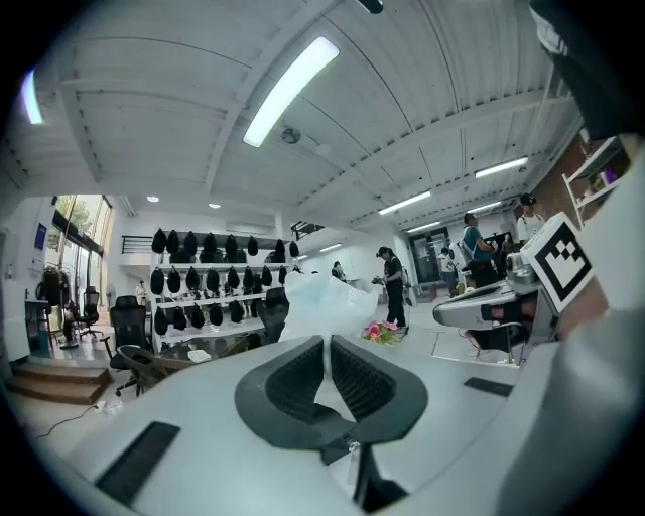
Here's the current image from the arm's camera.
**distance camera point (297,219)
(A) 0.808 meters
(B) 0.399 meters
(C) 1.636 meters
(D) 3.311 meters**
D

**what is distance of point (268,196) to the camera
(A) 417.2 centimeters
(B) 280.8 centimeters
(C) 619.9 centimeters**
B

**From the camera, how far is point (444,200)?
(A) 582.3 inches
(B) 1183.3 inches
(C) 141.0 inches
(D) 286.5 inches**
C

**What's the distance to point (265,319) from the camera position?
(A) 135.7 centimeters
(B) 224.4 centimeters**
A

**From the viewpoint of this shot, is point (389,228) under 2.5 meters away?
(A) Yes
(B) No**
B

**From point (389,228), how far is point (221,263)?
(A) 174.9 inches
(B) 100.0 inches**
A

